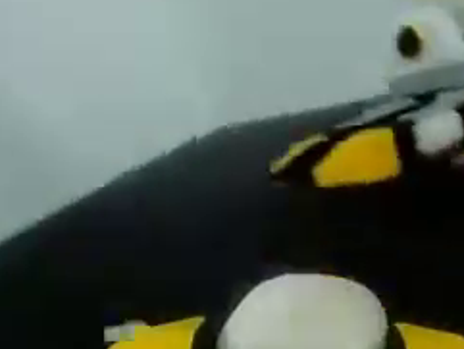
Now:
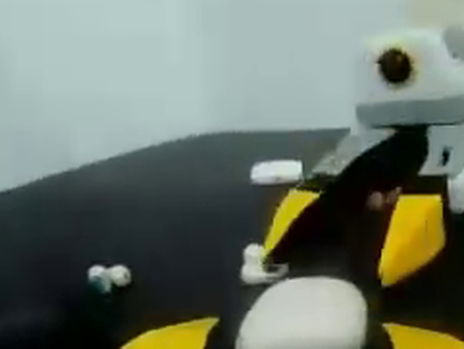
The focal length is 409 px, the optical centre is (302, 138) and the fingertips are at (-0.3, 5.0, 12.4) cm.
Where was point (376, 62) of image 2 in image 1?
[394, 39]
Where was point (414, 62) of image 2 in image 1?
[424, 40]
